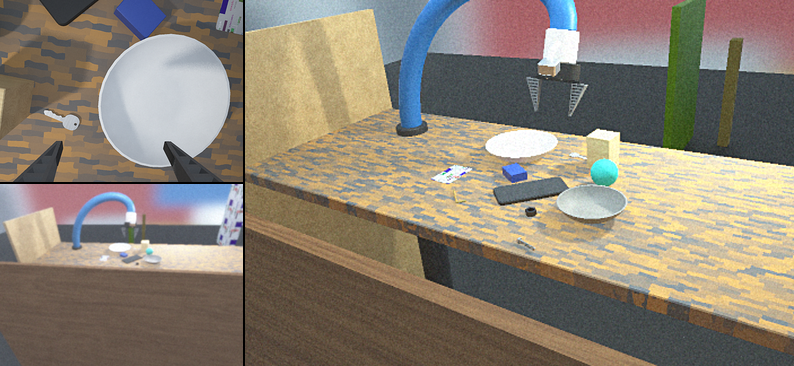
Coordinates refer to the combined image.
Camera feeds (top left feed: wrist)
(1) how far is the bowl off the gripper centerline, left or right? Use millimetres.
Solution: Right 82 millimetres
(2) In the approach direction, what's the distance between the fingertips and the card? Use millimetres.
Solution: 152 millimetres
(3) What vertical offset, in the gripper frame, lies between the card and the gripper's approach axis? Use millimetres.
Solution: Up 93 millimetres
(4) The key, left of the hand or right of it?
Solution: Left
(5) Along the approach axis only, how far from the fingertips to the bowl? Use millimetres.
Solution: 111 millimetres
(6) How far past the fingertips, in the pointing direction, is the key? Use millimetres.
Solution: 94 millimetres
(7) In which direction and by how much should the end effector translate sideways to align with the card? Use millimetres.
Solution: Right 183 millimetres
